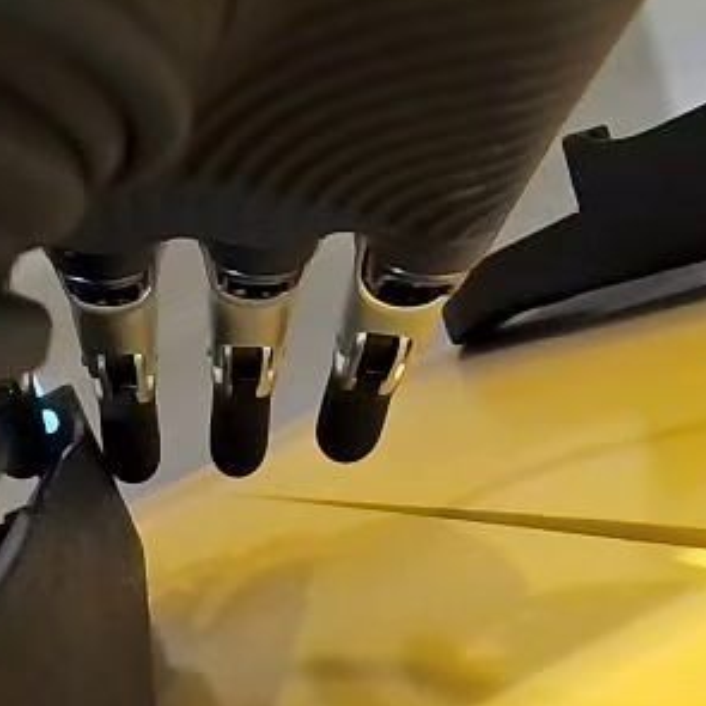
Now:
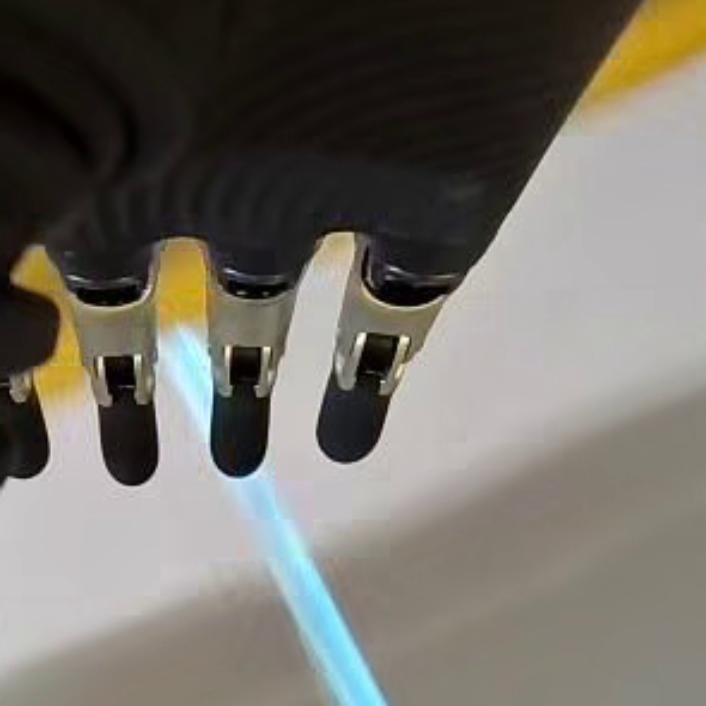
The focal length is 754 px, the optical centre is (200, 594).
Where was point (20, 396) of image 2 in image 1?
on the gripper
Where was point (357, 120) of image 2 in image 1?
on the gripper
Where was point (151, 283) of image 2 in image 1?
on the gripper
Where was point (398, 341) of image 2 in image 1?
on the gripper
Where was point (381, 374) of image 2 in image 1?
on the gripper
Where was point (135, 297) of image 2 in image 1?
on the gripper
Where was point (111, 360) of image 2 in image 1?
on the gripper
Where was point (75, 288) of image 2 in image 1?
on the gripper
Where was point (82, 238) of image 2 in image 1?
on the gripper
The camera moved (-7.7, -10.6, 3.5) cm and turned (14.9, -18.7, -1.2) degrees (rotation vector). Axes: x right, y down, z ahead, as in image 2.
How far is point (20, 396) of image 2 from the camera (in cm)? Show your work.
Same point in image 1: it moves with the camera, so can't triangulate
Depth by eye ≈ 14.9 cm
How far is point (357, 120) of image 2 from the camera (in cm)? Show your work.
Same point in image 1: it moves with the camera, so can't triangulate
Depth by eye ≈ 7.1 cm
